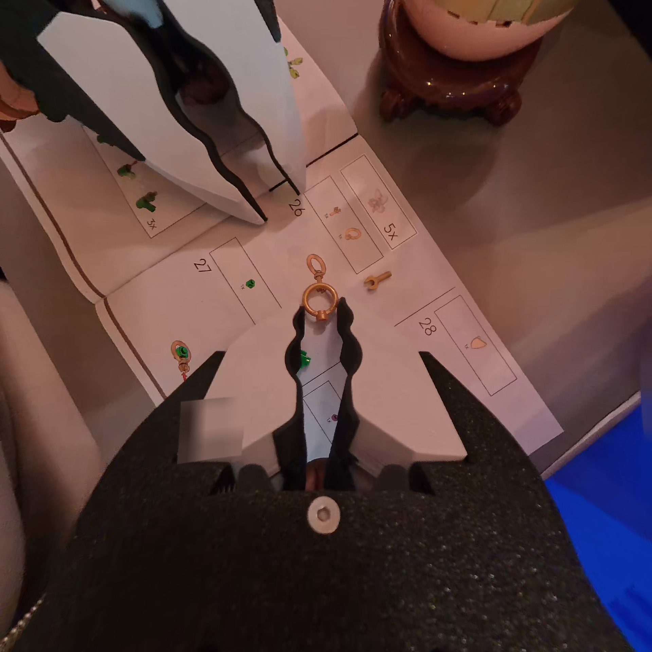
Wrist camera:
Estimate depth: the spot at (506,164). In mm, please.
About 153 mm.
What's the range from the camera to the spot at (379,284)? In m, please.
Roughly 0.151 m from the viewpoint.
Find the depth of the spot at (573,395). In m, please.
Roughly 0.147 m from the viewpoint.
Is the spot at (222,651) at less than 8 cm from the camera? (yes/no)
Yes
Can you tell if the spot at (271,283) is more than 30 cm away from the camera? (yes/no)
No
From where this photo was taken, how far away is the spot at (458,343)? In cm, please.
14.9 cm from the camera.
